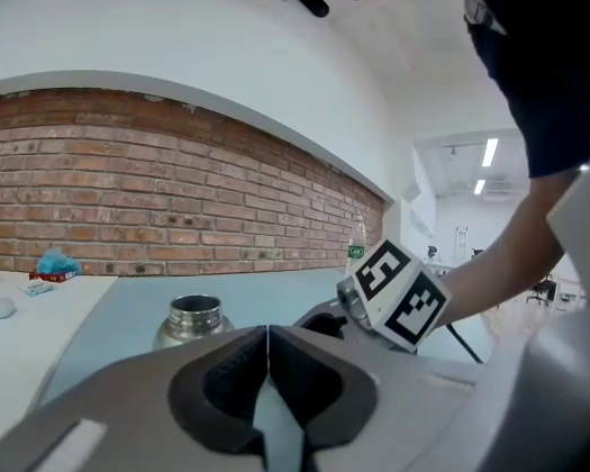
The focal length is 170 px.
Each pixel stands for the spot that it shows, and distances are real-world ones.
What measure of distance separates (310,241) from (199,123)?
29.96 inches

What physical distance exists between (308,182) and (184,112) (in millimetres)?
665

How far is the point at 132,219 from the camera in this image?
390 mm

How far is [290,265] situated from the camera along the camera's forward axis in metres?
0.847

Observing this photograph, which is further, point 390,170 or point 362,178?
point 390,170

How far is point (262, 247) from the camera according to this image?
731 mm

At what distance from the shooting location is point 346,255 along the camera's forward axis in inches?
47.59

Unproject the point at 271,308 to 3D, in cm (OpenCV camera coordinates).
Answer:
(-5.6, 18.1, 39.8)

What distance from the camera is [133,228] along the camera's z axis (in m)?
0.393

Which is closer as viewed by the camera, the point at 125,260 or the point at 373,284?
the point at 373,284

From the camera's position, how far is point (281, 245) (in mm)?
803

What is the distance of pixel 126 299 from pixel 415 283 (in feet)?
1.656

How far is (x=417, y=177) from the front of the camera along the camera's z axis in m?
1.492

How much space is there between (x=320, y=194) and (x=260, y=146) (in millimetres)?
446

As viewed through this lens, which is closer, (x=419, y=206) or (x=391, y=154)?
(x=391, y=154)

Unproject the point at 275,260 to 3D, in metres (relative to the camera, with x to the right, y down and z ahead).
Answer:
(-0.088, 0.113, 0.782)

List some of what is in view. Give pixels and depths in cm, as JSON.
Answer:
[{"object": "bottle", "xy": [193, 320], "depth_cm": 8.5}]

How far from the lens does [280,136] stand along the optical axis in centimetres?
71.8
